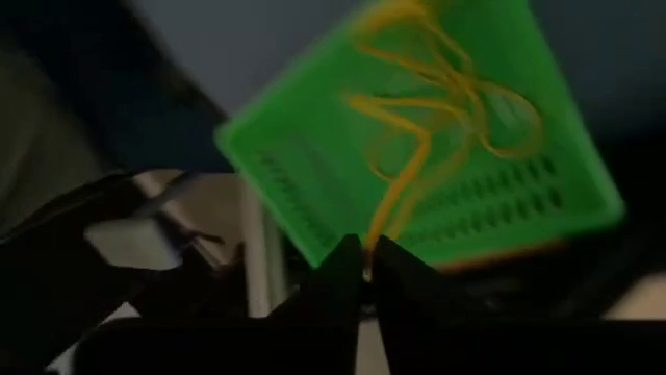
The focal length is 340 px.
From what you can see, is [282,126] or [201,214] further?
[201,214]

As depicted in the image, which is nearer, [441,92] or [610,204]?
[610,204]

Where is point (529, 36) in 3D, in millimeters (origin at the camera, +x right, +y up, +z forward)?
(61, 48, 105)

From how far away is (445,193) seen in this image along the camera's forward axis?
0.658ft

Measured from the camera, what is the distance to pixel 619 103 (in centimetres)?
15.1

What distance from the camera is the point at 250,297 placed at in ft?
0.75

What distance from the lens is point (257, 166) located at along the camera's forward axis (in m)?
0.20

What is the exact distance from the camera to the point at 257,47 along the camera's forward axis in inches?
8.25

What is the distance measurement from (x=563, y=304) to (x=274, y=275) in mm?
167

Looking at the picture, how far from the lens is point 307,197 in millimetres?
216

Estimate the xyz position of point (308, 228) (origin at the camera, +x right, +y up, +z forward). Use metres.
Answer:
(-0.017, -0.024, 0.211)

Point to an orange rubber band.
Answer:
(401, 193)

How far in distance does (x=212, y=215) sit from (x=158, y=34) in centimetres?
142.2

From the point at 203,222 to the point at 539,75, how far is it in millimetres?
1693

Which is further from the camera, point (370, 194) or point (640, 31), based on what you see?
point (370, 194)

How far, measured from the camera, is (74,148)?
561 mm

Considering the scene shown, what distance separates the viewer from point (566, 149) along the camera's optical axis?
0.14m

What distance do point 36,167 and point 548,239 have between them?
2.199ft
